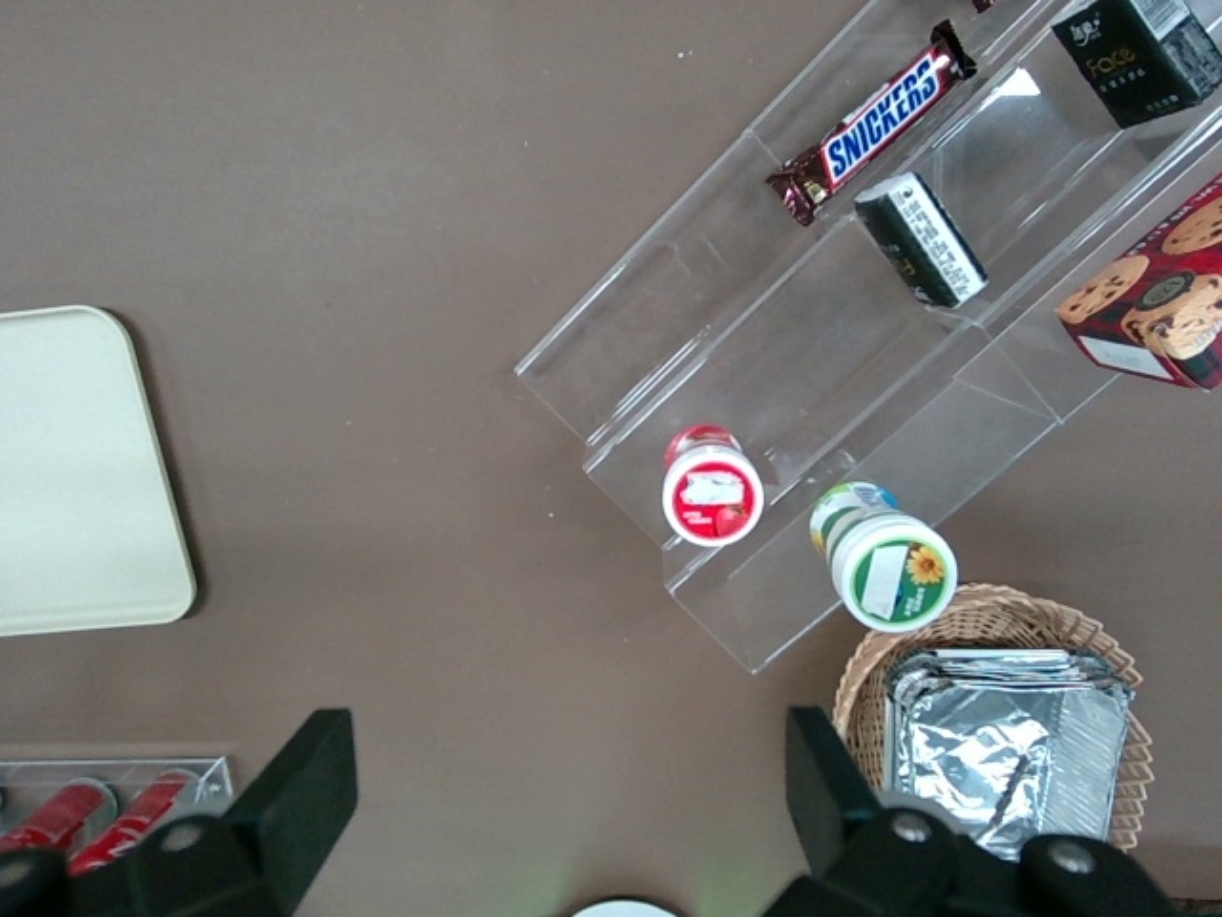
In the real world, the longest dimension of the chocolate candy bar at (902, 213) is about 7.7 cm.
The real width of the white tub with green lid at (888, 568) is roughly 4.8 cm.
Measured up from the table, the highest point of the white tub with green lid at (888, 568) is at 23.6 cm.
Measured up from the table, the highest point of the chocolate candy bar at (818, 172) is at 5.3 cm.
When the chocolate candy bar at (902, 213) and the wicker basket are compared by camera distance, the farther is the wicker basket.
